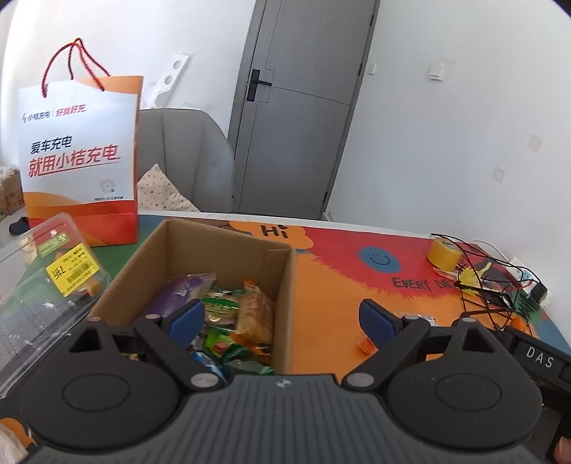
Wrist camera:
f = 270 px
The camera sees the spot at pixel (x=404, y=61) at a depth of 116.6 centimeters.
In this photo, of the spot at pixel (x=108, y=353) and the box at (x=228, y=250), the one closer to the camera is the spot at pixel (x=108, y=353).
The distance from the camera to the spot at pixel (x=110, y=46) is 115.1 centimeters.
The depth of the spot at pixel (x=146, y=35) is 118.9 centimeters.
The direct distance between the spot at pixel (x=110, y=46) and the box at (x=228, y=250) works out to 192.2 centimeters.
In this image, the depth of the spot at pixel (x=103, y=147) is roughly 28.7 centimeters.
